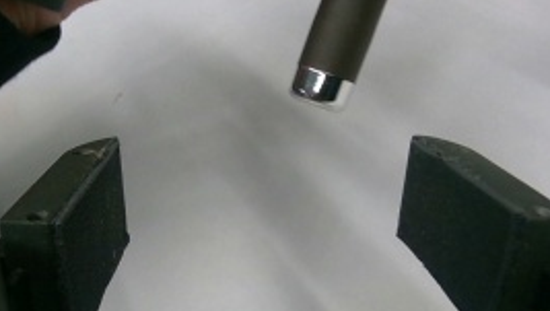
**Question:** I need to know: is the spot at pixel [365, 248] over 0.25 m from the camera? Return a boolean.
**Answer:** False

**Question:** The spot at pixel [202, 101] and the spot at pixel [454, 215]: which of them is farther from the lens?
**Answer:** the spot at pixel [202, 101]

**Question:** Camera-to-spot at pixel [7, 122] range?
**Answer:** Roughly 0.283 m from the viewpoint.

**Question:** Camera distance of the spot at pixel [89, 58]?
**Answer:** The depth is 0.314 m.

